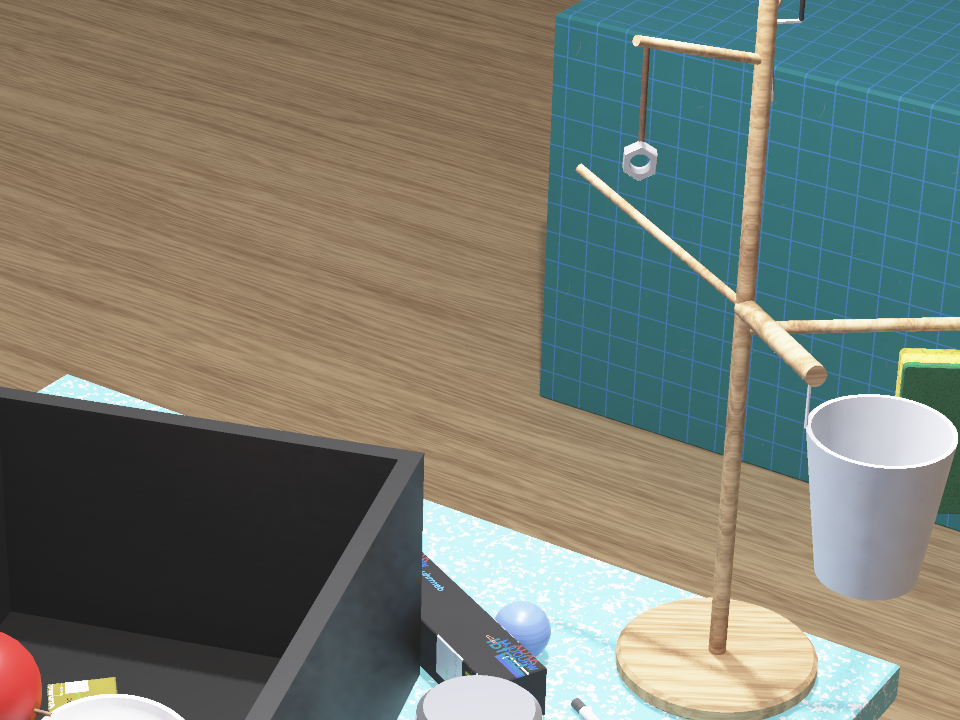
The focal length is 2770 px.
- Depth reading at the nut near (x=640, y=171)?
- About 1.62 meters.
- The point at (x=235, y=595) — depth?
- About 1.83 meters.
- Is the point at (x=97, y=171) nearer the camera than the cup near (x=875, y=501), or is it the reverse?
- The cup near (x=875, y=501).
- Is the ball near (x=526, y=625) farther from the camera than the point at (x=935, y=45), or is it the other way around?
- The point at (x=935, y=45).
- Could you work out the distance between the point at (x=469, y=387) and the nut near (x=640, y=171)?
- About 1.93 meters.
- So how far away from us is the point at (x=469, y=387) in this picture?
- About 3.55 meters.
